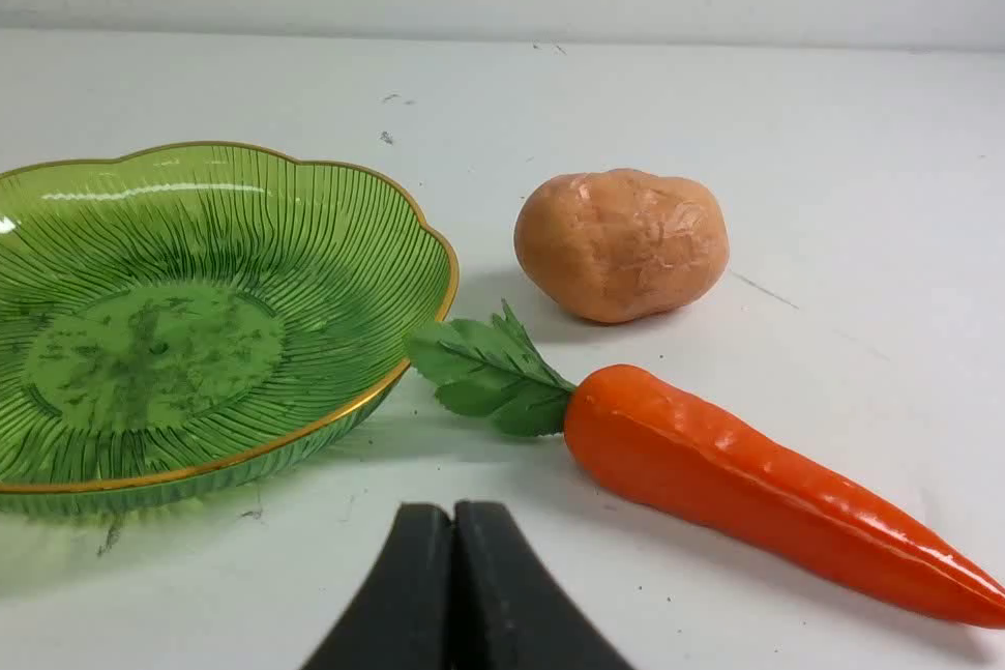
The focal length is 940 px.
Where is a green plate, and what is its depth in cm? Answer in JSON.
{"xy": [105, 342], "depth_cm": 41.7}
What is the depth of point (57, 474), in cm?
34.3
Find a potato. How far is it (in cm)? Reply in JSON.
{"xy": [620, 238], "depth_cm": 39.6}
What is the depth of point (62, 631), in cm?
29.0
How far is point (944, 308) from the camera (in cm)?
44.6
